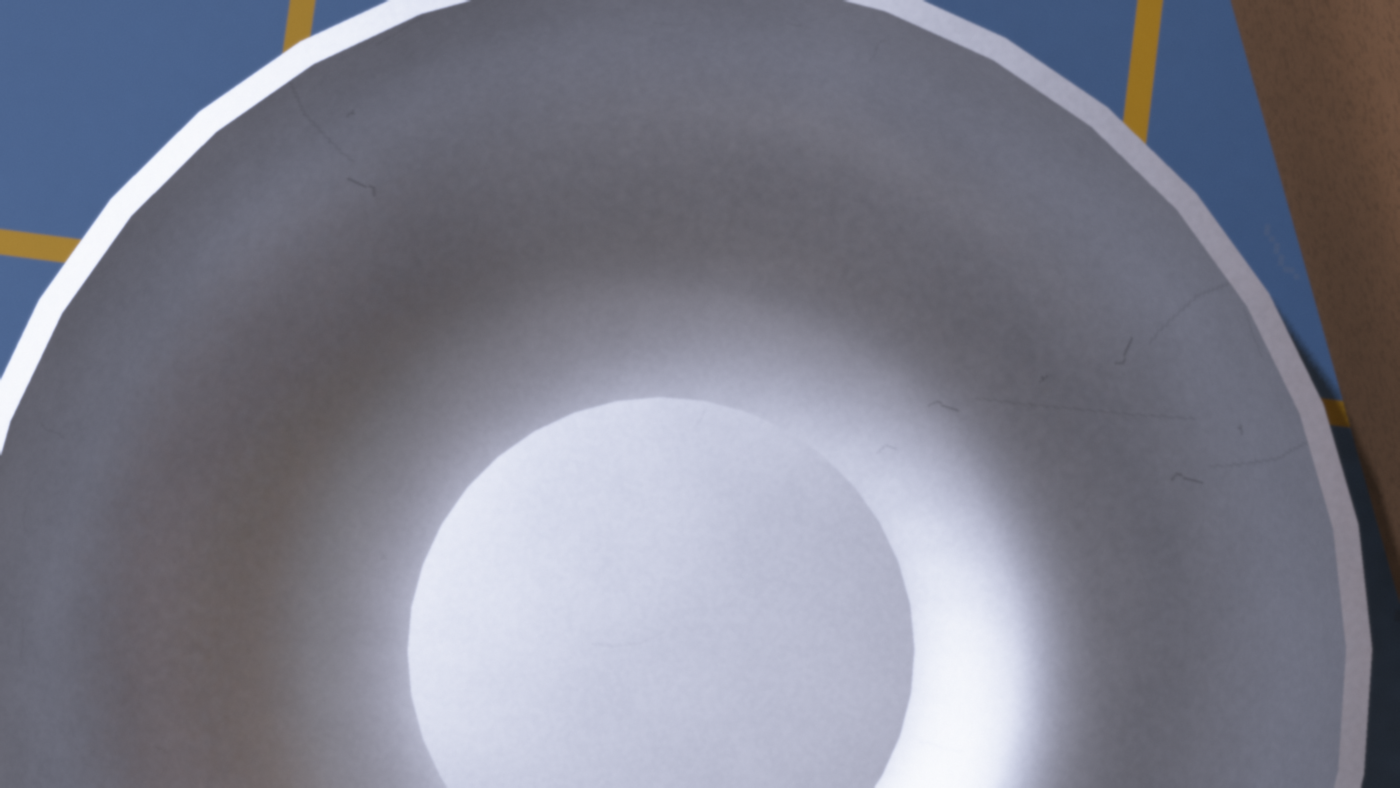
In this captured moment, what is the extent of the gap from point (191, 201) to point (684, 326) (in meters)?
0.070

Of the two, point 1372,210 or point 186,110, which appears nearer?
point 1372,210

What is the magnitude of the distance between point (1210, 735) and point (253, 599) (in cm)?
12.3

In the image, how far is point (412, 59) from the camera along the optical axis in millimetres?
370

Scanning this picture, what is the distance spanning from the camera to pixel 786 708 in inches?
15.69

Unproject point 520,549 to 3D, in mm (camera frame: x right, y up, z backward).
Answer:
(-24, -20, -400)

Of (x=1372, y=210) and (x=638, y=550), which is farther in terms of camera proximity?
(x=638, y=550)

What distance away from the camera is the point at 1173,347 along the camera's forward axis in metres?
0.376

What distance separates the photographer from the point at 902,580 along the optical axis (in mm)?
400

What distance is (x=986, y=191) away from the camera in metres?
0.382

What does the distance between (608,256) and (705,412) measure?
0.024 m

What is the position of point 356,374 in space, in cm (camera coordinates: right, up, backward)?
(-4.5, 0.3, -39.6)

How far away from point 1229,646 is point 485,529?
0.321 ft

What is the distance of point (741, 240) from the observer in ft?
1.302

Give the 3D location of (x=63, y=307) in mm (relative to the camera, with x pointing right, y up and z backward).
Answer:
(-75, 10, -357)

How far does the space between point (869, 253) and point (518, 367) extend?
49 millimetres

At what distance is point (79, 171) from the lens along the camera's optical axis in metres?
0.408

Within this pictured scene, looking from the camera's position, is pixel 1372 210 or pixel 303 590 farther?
pixel 303 590

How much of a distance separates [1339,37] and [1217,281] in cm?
3.2

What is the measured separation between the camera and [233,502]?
39.2 cm

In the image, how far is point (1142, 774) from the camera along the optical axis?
0.384 m
